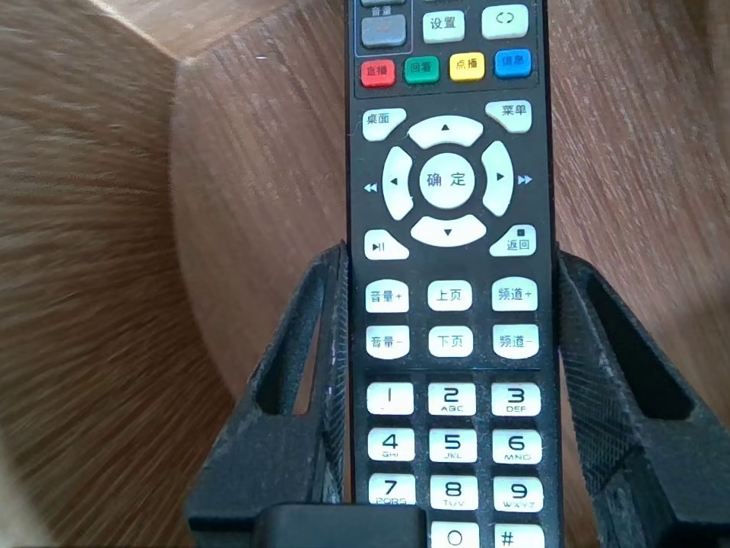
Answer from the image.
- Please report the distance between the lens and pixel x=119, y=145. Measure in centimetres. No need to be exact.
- 16 centimetres
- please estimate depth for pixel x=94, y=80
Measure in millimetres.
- 145 millimetres
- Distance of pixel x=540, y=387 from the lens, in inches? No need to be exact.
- 4 inches
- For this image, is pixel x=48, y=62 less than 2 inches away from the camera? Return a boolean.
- False
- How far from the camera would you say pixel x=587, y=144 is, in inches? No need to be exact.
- 7 inches
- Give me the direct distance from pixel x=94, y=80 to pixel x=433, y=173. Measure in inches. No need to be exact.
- 4 inches
